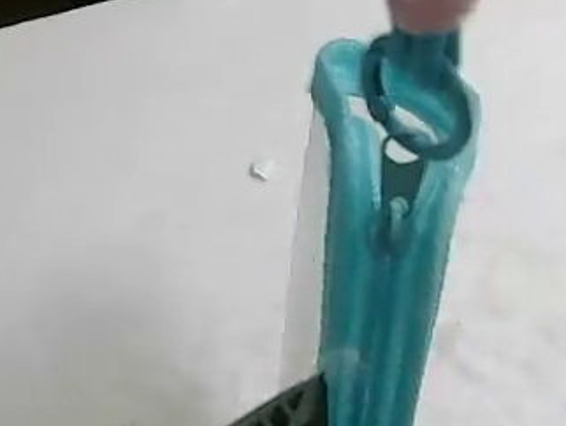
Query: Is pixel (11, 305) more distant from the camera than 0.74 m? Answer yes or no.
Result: no
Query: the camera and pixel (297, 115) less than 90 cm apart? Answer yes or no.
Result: yes
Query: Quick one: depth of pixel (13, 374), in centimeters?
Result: 35.4 cm
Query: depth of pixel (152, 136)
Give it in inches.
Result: 16.0 in
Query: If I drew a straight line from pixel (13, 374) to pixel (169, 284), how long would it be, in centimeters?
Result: 7.5 cm
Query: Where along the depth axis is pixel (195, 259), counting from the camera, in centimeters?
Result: 37.5 cm
